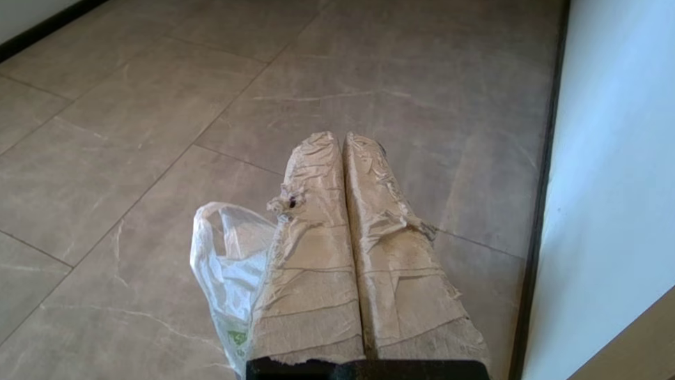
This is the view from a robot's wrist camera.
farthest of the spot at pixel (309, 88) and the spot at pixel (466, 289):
The spot at pixel (309, 88)
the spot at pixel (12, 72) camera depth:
129 cm
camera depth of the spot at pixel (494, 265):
95 cm
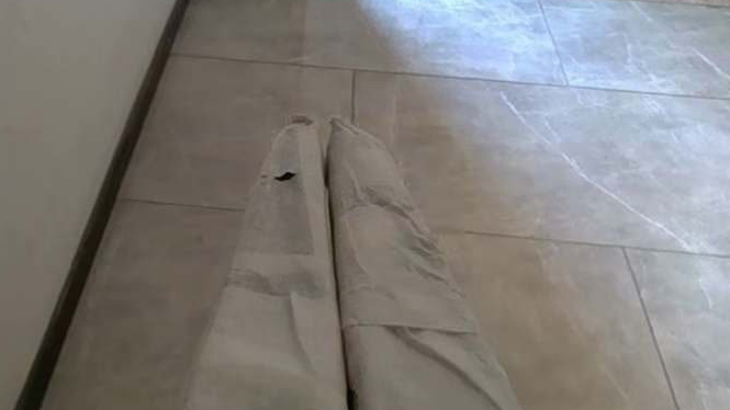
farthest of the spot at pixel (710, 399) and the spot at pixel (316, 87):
The spot at pixel (316, 87)
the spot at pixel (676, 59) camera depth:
152 cm
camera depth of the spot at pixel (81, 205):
93 cm
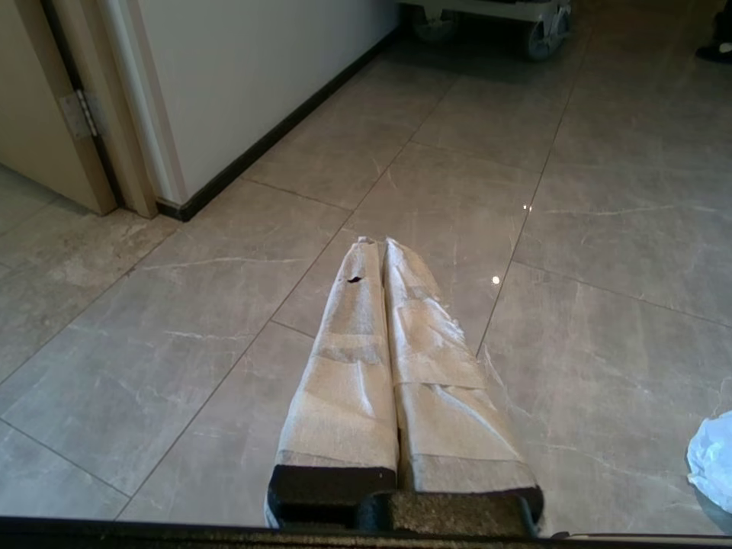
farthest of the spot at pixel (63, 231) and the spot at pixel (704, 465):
The spot at pixel (63, 231)
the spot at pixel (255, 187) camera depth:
136 cm
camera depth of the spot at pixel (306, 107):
166 cm
